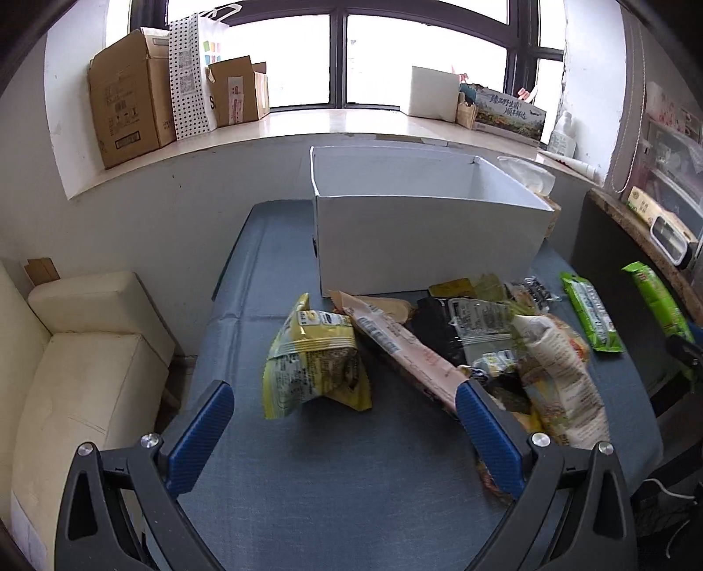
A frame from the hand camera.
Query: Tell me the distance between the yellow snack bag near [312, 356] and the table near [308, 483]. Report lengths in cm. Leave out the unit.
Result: 10.0
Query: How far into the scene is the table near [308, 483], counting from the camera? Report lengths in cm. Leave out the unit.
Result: 16.9
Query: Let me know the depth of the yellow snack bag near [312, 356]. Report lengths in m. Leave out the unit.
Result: 0.181
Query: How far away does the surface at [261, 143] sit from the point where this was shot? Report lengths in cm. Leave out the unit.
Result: 40.4
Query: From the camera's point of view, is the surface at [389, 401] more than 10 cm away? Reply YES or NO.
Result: YES
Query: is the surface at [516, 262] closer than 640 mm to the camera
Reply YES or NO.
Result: YES
